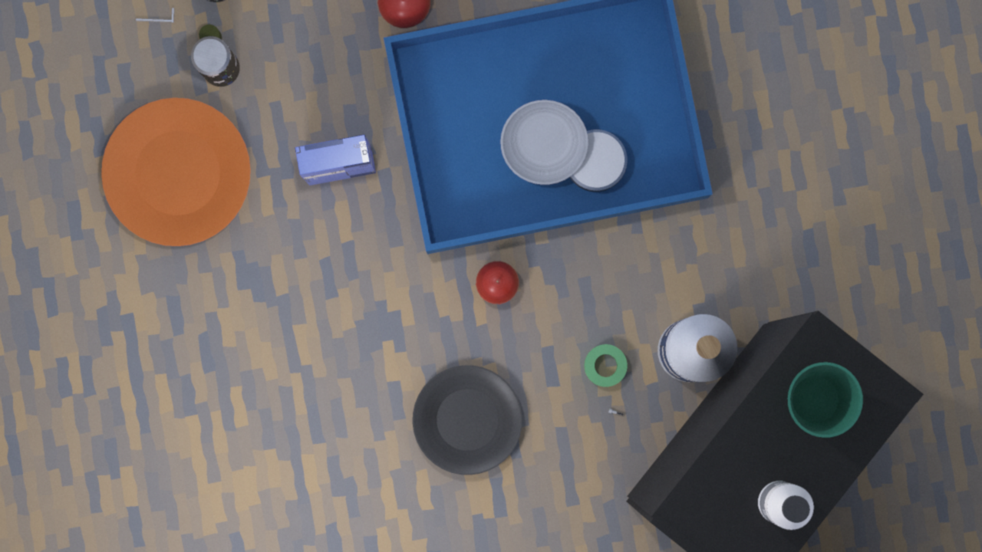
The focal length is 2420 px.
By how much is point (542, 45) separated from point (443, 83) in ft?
0.491

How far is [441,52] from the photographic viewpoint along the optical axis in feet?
11.151

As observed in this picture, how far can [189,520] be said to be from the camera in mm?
3373

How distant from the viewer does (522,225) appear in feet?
11.115

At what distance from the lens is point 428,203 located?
3389 millimetres

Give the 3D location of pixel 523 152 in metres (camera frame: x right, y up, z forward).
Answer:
(0.045, 0.171, 3.359)

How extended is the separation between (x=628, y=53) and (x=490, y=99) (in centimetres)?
20.4

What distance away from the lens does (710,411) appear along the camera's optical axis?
3.155 m

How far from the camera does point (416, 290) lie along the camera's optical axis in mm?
3387

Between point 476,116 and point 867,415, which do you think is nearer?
point 867,415

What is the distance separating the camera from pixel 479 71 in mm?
3398

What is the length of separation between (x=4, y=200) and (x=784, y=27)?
1120mm

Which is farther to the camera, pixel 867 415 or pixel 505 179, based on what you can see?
pixel 505 179

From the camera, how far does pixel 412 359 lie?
3382 mm

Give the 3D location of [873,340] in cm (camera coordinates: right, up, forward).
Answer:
(53.4, -8.9, 338.3)

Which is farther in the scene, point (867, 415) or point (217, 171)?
point (217, 171)

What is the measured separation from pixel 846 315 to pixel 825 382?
543 millimetres

